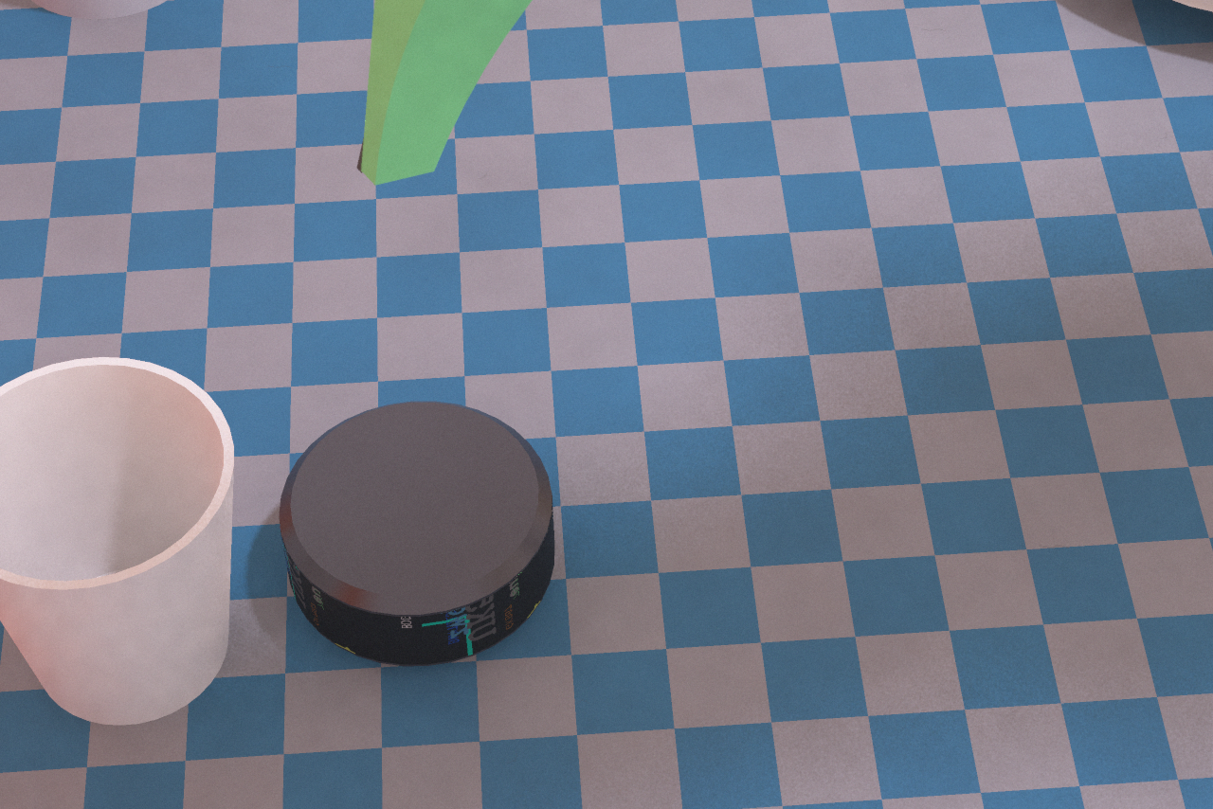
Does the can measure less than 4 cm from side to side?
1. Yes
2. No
2
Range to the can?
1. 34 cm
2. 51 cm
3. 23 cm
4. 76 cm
4
